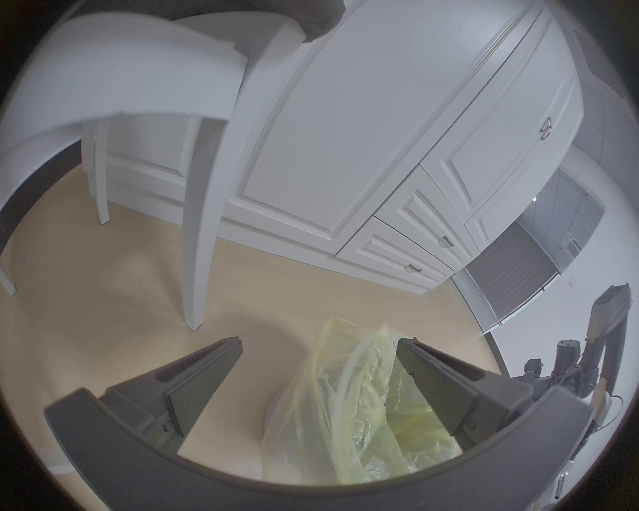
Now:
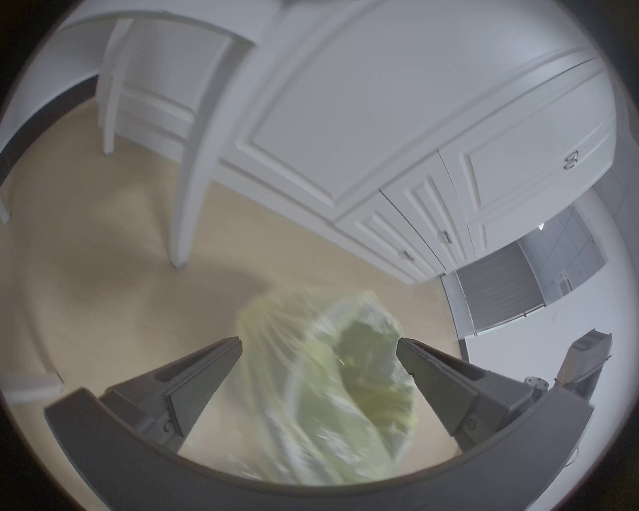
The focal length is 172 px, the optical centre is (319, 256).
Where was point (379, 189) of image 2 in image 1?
[373, 214]
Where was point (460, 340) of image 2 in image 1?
[486, 334]
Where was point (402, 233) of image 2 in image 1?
[404, 249]
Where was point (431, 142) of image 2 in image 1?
[411, 158]
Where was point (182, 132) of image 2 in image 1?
[177, 195]
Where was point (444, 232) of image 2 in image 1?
[444, 237]
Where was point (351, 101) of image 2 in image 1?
[329, 139]
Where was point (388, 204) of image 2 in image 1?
[384, 225]
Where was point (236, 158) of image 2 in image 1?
[231, 213]
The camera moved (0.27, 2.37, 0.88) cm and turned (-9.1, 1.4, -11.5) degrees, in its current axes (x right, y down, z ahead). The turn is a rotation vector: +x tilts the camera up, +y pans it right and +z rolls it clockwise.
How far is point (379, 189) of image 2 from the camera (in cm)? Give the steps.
Match in image 1: (373, 214)
Lens distortion: small
Corrected for the turn = (373, 214) rotated by (9.1, -1.4, 11.5) degrees = (381, 196)
Disparity in y = 196 − 189 = 7 px, too small to triangulate
Depth by eye ≈ 43.4 cm
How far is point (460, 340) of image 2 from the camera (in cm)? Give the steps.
Match in image 1: (486, 334)
Lens distortion: too large to triangulate
Depth by eye ≈ 165.4 cm
